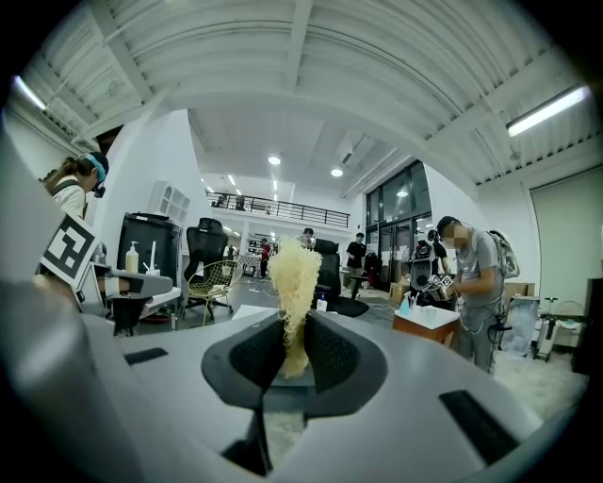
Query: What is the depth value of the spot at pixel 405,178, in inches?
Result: Its depth is about 157.8 in.
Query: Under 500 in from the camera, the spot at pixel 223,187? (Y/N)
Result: Y.
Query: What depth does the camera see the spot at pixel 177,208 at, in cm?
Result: Roughly 236.8 cm.
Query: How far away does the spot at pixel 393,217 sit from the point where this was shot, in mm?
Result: Approximately 4463 mm.
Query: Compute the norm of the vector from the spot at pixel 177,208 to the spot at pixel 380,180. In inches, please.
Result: Around 250.2 in, point to point.
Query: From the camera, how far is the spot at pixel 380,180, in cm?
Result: 484.0 cm, roughly.
